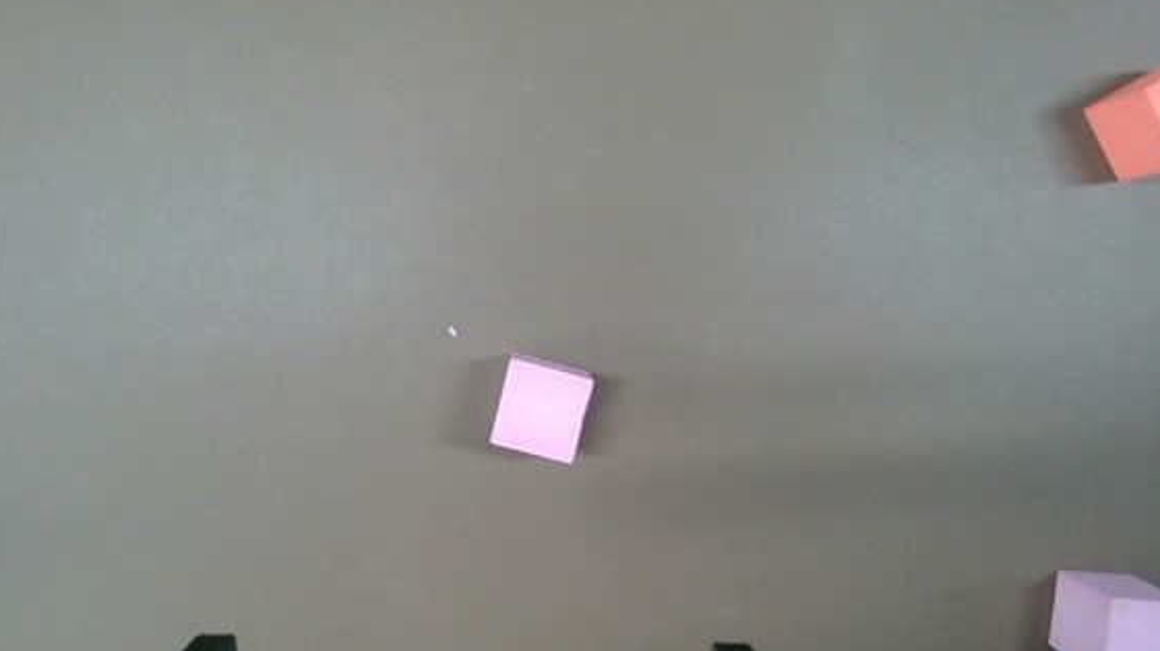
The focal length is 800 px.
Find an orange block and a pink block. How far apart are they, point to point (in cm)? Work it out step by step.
Orange block: at (1138, 122), depth ≈ 56.1 cm
Pink block: at (542, 410), depth ≈ 56.3 cm
Gap across the image ≈ 46.7 cm
Depth gap = 56.3 - 56.1 = 0.2 cm
Total distance = sqrt(gap across the image^2 + depth gap^2) = sqrt(46.7^2 + 0.2^2) = 46.7 cm
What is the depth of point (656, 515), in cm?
63.2
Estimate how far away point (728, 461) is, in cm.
62.8
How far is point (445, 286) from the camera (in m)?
0.612
